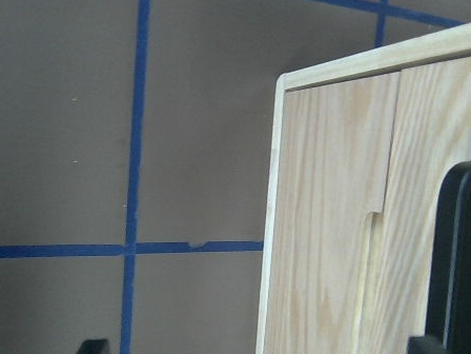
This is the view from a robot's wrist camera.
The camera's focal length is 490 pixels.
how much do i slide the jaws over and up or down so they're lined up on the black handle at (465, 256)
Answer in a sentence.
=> To aim the arm at the black handle at (465, 256), jog it 4.1 inches to the right and 0.4 inches up.
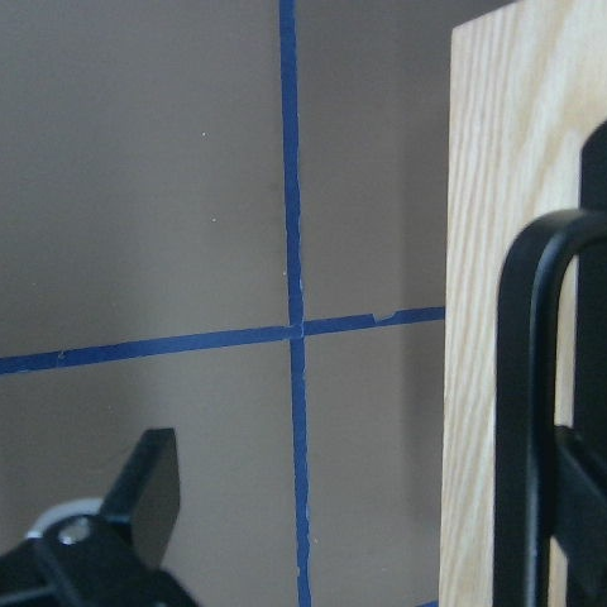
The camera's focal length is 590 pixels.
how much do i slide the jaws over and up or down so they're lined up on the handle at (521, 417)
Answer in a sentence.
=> To aim the arm at the handle at (521, 417), jog it 1.4 inches to the right and 0.7 inches up.
